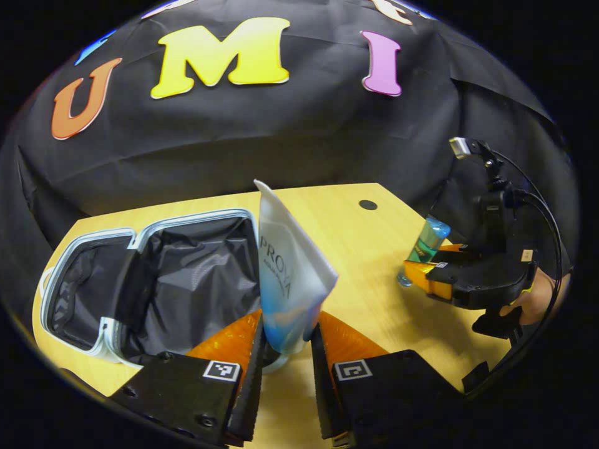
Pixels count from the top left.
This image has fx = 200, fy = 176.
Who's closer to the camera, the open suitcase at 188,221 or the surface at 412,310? Comparing the open suitcase at 188,221 and the surface at 412,310, the smaller distance from the camera belongs to the surface at 412,310.
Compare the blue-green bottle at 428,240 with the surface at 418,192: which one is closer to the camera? Measured from the camera, the closer of the blue-green bottle at 428,240 and the surface at 418,192 is the blue-green bottle at 428,240.
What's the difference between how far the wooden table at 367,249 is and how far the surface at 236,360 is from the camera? In this image, the wooden table at 367,249 is behind the surface at 236,360 by roughly 32.4 centimeters.
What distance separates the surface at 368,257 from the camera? The camera is separated from the surface at 368,257 by 37.6 centimeters.
